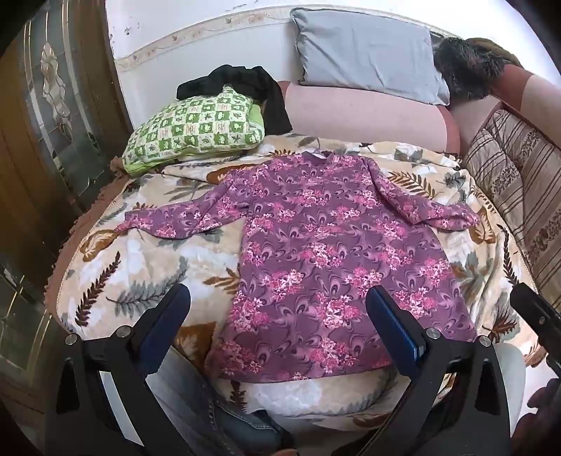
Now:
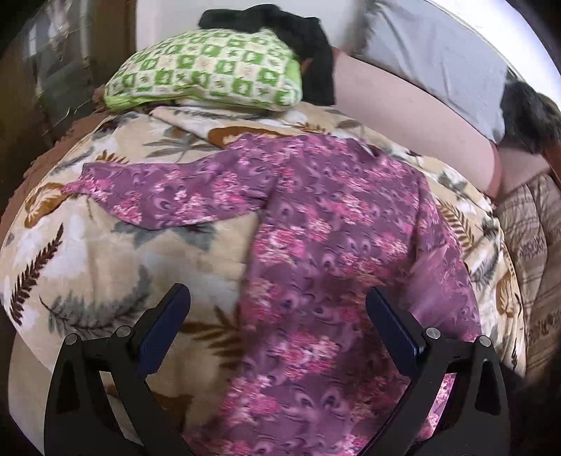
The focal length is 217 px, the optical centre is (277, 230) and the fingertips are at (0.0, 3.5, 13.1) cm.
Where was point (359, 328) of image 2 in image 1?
[315, 261]
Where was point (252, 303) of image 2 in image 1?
[244, 260]
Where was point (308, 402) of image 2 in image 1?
[288, 311]
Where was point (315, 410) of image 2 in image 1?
[293, 315]
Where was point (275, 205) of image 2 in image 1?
[252, 206]
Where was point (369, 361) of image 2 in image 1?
[333, 286]
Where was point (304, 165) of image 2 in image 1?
[271, 180]
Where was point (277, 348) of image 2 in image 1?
[263, 280]
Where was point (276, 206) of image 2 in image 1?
[253, 207]
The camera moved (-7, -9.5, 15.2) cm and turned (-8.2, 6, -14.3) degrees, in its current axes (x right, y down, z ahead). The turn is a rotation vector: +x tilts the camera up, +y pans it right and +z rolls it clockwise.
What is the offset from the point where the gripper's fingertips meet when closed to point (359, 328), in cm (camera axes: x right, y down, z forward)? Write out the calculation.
Match in image 1: (315, 261)
Lens distortion: too large to triangulate
Depth ≈ 20.1 cm
Right of the camera ≈ 8.6 cm
Down from the camera ≈ 10.4 cm
From the fingertips = (right, down, depth) - fingertips = (8.6, 10.4, 20.1) - (0.0, 3.5, 13.1) = (8.6, 6.9, 7.0) cm
Between the fingers? no
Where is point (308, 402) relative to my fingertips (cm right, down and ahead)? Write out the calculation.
Match in image 1: (288, 311)
Lens distortion: too large to triangulate
Depth ≈ 15.9 cm
Right of the camera ≈ 3.0 cm
Down from the camera ≈ 16.6 cm
From the fingertips = (right, down, depth) - fingertips = (3.0, 16.6, 15.9) - (0.0, 3.5, 13.1) = (3.0, 13.1, 2.8) cm
Between the fingers? no
